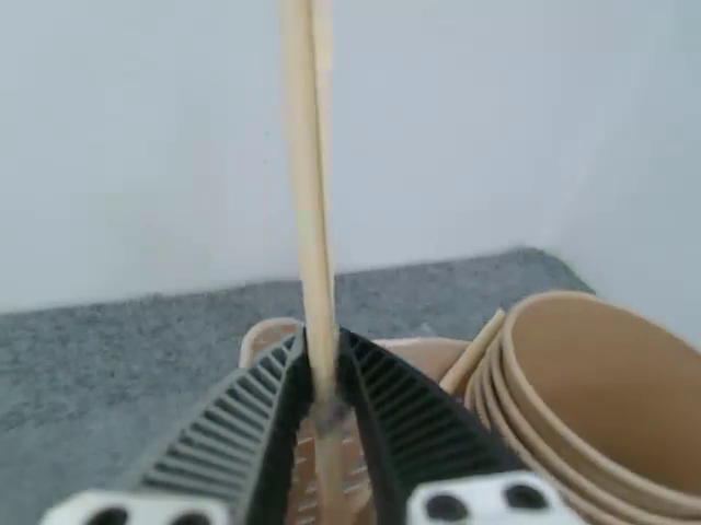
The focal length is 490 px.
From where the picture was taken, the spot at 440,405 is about 97 millimetres away.
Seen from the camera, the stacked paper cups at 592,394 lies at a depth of 184 millimetres.
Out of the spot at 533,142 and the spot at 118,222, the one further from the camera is the spot at 533,142.
